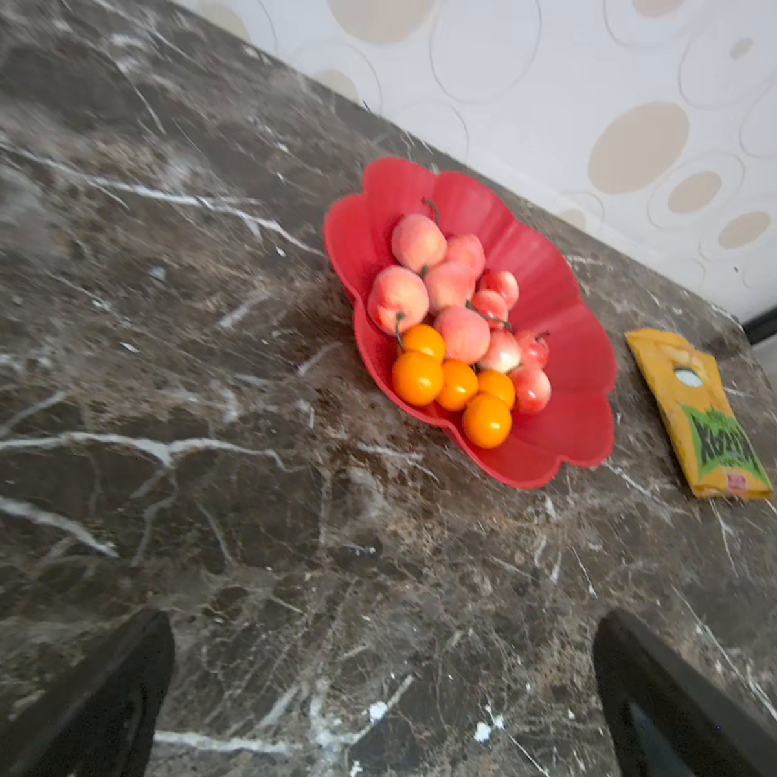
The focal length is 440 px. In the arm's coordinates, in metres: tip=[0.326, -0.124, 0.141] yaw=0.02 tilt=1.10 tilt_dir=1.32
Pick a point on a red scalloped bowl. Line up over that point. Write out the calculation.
Red scalloped bowl: pixel (570, 432)
Spot straight below the gripper: (242, 658)
Offset right in the picture ≈ 0.207 m
Offset up in the picture ≈ 0.137 m
Picture right, in the arm's axes = (cos(yaw), sin(yaw)) = (cos(0.02), sin(0.02)) = (1.000, 0.020)
Picture up, in the arm's axes = (-sin(yaw), cos(yaw)) = (-0.020, 1.000)
Move = offset right × picture right + offset up × picture up = 0.207 × (1.000, 0.020) + 0.137 × (-0.020, 1.000) = (0.204, 0.141) m
New position = tip + move = (0.326, -0.124) + (0.204, 0.141) = (0.530, 0.017) m
Length of the move = √(0.204² + 0.141²) = 0.248 m
Lined up before moving (within 0.02 m)? 0.248 ≥ 0.02, so no
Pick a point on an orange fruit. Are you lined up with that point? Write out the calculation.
Orange fruit: pixel (488, 416)
Spot straight below the gripper: (242, 658)
Offset right in the picture ≈ 0.128 m
Offset up in the picture ≈ 0.128 m
Picture right, in the arm's axes = (cos(yaw), sin(yaw)) = (cos(0.02), sin(0.02)) = (1.000, 0.020)
Picture up, in the arm's axes = (-sin(yaw), cos(yaw)) = (-0.020, 1.000)
Move = offset right × picture right + offset up × picture up = 0.128 × (1.000, 0.020) + 0.128 × (-0.020, 1.000) = (0.125, 0.131) m
New position = tip + move = (0.326, -0.124) + (0.125, 0.131) = (0.451, 0.007) m
Length of the move = √(0.125² + 0.131²) = 0.181 m
Lined up (within 0.02 m)? 0.181 ≥ 0.02, so no
